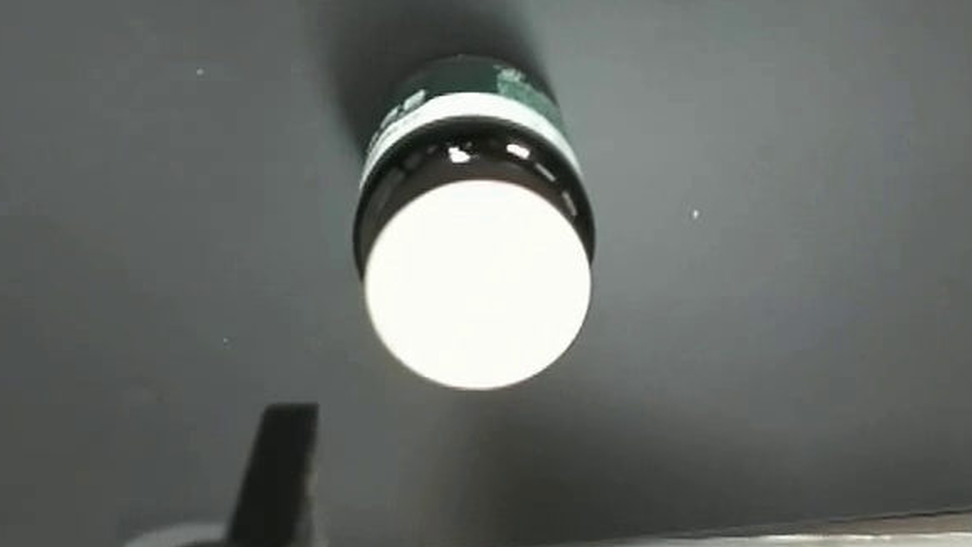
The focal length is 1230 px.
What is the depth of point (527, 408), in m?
0.440
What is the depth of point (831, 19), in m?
0.383
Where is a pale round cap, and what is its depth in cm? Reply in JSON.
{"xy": [473, 261], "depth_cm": 29.0}
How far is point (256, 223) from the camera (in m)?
0.412
